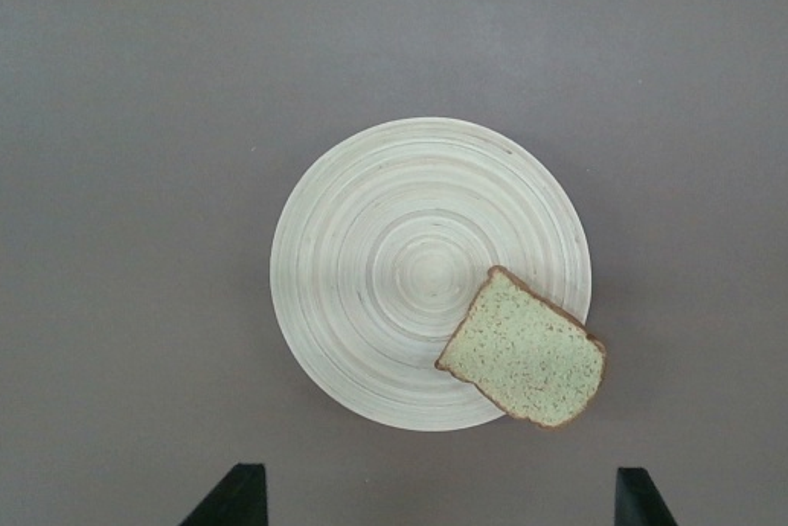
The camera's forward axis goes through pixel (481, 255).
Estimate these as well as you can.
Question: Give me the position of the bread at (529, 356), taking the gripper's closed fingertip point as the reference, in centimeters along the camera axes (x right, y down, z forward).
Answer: [5.5, 3.2, 38.9]

